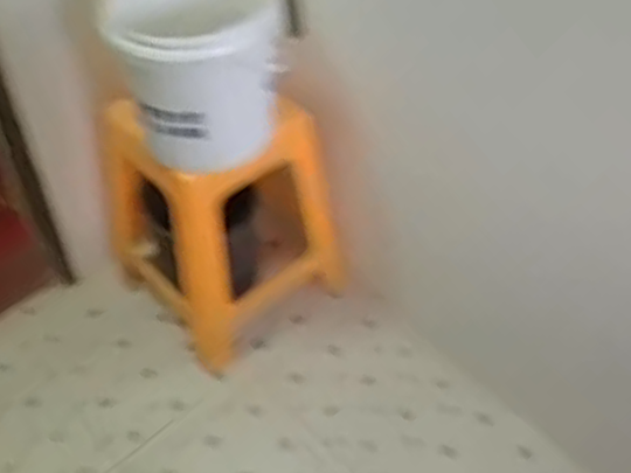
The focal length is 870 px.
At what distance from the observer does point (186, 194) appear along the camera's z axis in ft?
4.44

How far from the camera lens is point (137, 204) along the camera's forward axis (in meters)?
1.58

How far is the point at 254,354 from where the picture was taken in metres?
1.55

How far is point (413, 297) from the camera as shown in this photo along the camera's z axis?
4.861ft

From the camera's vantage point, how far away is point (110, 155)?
1.52 meters

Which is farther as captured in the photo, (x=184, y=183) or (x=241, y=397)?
(x=241, y=397)

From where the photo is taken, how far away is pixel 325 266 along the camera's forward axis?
161.0 cm

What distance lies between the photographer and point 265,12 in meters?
1.30

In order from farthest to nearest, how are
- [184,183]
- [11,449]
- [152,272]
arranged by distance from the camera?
1. [152,272]
2. [11,449]
3. [184,183]

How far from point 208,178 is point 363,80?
0.923 feet

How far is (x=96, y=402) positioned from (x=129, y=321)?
163mm

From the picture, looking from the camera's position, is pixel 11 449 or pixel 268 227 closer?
pixel 11 449

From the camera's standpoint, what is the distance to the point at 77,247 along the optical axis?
5.321ft

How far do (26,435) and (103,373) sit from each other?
0.17 m

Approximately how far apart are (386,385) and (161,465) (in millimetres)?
403

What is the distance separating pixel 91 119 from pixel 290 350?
53.6 centimetres

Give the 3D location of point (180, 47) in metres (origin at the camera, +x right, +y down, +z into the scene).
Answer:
(-0.190, -0.266, 1.215)

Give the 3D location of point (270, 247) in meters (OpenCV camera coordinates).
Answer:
(-0.088, 0.020, 1.698)

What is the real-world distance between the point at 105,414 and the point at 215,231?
38.3 cm

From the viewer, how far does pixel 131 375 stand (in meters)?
1.58

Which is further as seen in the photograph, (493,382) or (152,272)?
(152,272)

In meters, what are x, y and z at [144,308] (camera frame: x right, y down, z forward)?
(-0.320, 0.135, 1.625)

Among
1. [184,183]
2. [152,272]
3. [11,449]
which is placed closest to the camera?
[184,183]
